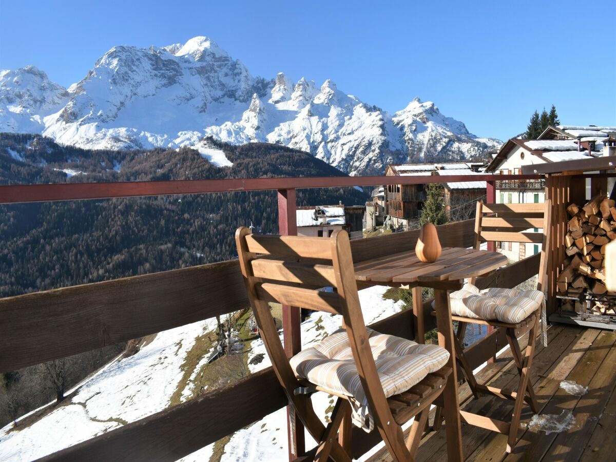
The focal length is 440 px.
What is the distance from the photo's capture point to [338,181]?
6.10ft

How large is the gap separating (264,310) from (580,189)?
3263mm

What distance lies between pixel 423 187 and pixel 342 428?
38277 millimetres

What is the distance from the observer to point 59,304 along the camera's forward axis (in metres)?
1.05

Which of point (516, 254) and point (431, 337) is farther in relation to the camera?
point (516, 254)

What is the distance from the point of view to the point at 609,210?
3178 mm

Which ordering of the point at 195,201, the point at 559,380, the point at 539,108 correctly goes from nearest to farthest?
the point at 559,380 → the point at 195,201 → the point at 539,108

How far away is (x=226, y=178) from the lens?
4.62ft

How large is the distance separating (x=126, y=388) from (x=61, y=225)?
42.1ft

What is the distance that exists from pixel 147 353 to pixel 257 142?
50.9m

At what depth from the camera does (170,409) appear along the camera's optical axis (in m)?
1.21

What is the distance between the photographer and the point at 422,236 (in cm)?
166

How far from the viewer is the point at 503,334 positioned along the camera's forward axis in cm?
280

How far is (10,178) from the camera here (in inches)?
1960

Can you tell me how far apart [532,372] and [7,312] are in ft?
8.85

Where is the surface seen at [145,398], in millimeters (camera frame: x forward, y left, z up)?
(28891, 10702, -11041)

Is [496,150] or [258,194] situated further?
[496,150]

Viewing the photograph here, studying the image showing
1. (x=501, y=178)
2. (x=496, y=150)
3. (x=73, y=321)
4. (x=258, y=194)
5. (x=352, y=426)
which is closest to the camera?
(x=73, y=321)

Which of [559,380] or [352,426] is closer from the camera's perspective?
[352,426]

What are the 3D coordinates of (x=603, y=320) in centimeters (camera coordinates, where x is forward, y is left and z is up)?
(327, -220, -67)

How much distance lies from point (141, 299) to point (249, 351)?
27.0m

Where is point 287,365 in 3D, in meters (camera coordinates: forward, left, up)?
(1.38, 0.07, -0.42)

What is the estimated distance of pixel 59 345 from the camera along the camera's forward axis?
3.42ft
